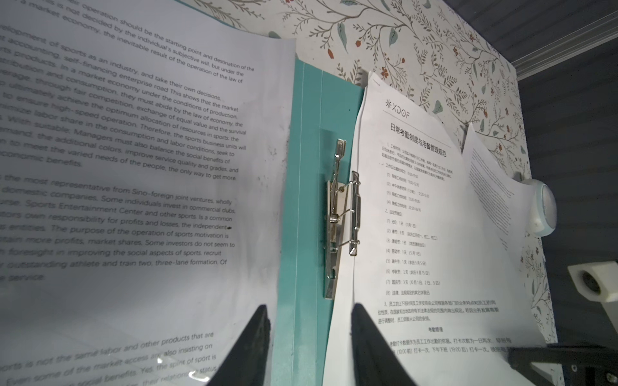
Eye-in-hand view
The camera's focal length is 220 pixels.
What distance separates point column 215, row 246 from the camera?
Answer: That's 149 millimeters.
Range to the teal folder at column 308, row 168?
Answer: 196 millimeters or so.
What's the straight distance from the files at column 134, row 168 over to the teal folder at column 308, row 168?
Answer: They're about 124 millimeters apart.
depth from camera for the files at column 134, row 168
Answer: It's roughly 131 millimeters from the lens.
